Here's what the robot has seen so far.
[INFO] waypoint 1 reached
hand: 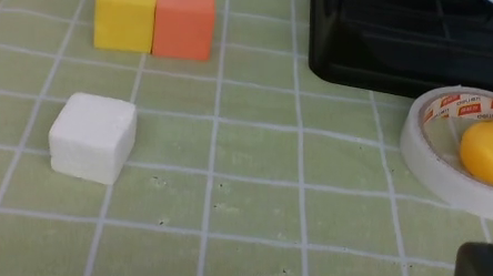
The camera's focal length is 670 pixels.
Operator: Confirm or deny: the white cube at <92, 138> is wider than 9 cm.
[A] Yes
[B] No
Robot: [B]
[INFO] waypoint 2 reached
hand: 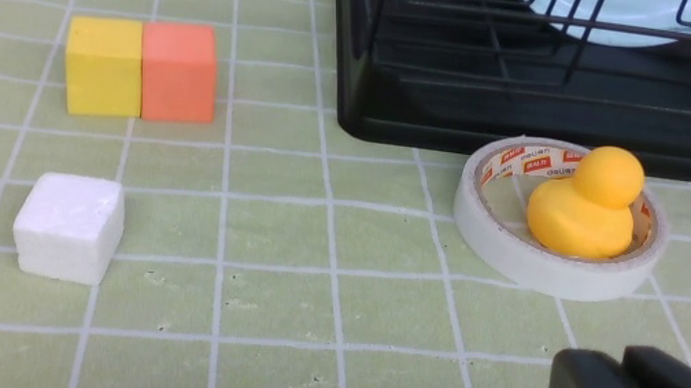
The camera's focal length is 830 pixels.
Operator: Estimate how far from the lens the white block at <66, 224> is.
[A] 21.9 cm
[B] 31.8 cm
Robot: [B]
